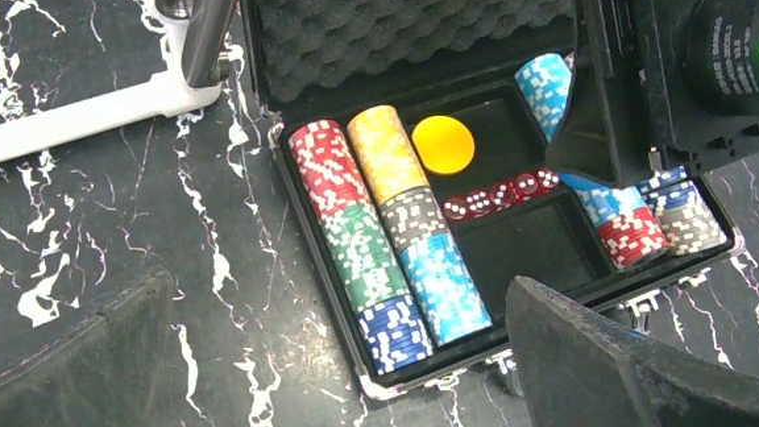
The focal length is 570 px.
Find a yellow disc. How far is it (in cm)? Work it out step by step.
Pixel: (443, 137)
Opposite edges: (431, 116), (458, 171)
Apparent size = √((458 - 431)² + (171 - 116)²) = 61 px
Physical size ≈ 4.9 cm
Depth = focal length · physical size / apparent size = 570 · 4.9 / 61 = 45.8 cm
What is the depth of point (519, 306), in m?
0.138
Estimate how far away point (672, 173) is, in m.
0.406
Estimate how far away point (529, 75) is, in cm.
43.7
